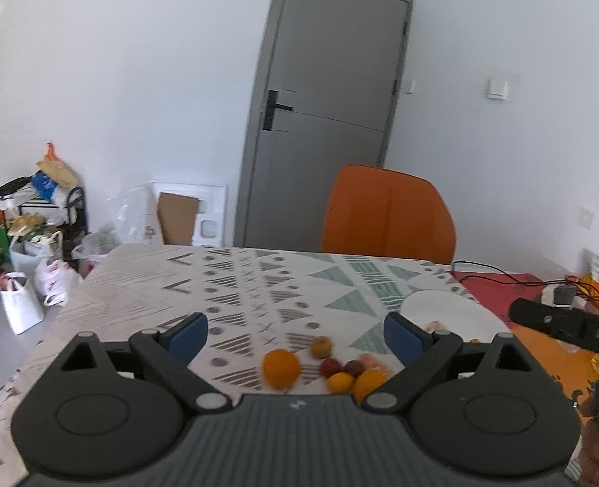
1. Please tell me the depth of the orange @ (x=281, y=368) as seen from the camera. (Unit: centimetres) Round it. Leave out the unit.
27
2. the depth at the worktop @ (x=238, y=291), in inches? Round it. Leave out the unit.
16
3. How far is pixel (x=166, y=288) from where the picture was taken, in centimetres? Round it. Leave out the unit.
39
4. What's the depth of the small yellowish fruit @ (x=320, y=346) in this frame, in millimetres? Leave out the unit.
319
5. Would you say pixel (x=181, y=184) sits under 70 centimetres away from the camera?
Nope.
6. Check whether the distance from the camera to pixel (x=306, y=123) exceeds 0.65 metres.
Yep.
